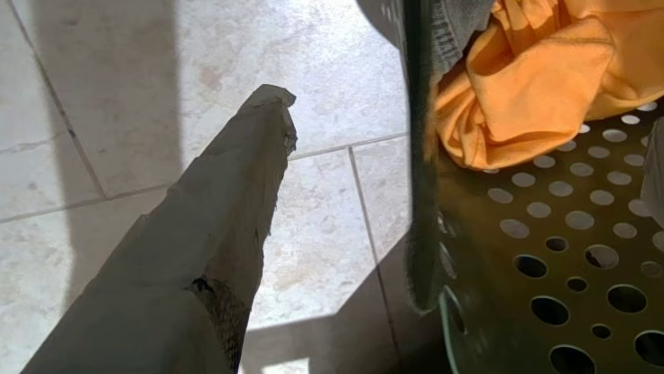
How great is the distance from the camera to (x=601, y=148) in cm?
35.2

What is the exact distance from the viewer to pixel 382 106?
49.9cm

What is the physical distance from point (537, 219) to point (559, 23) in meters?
0.114

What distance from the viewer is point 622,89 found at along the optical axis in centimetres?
34.0

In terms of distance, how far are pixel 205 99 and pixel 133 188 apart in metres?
0.103

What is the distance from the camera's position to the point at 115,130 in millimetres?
506

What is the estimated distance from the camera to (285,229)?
1.822 ft

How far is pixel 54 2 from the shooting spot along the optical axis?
0.457 m

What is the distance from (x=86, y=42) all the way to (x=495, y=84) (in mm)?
322

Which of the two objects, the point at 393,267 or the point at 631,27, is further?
the point at 393,267

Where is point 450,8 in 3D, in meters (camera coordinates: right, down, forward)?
(0.061, -0.093, 0.297)

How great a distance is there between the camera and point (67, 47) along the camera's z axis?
0.474 metres

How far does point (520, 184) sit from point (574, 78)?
69 mm

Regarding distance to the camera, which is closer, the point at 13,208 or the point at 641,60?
the point at 641,60

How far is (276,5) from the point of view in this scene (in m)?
0.458

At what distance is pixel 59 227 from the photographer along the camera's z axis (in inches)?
21.50

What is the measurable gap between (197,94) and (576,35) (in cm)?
30.5

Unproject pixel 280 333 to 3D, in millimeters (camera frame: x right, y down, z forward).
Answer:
(-51, 146, 614)

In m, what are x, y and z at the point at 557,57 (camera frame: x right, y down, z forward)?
(0.124, -0.072, 0.309)

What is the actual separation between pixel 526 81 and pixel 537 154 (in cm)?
5.2

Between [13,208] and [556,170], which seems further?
[13,208]
